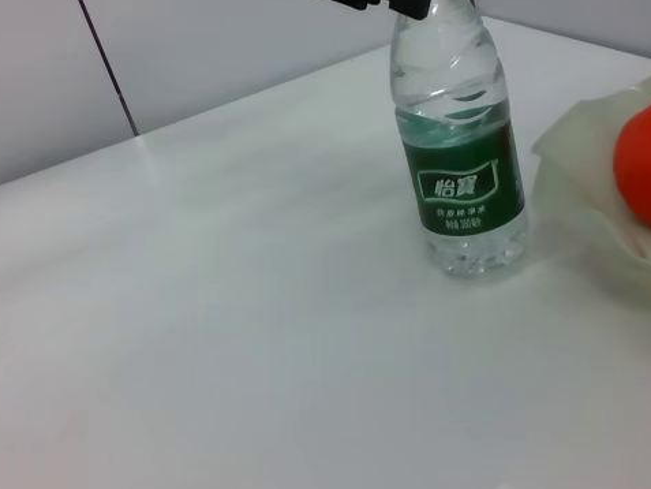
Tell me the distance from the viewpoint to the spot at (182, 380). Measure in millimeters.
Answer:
I'd estimate 452 millimeters.
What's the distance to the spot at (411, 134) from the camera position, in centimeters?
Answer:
It's roughly 42.5 centimeters from the lens.
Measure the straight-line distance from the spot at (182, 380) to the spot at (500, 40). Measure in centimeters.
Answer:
Somewhere around 53.0 centimeters.
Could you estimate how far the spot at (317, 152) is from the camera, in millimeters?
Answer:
About 691 millimeters from the camera.
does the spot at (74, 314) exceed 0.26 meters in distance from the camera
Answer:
Yes.
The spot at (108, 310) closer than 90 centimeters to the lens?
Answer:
Yes.
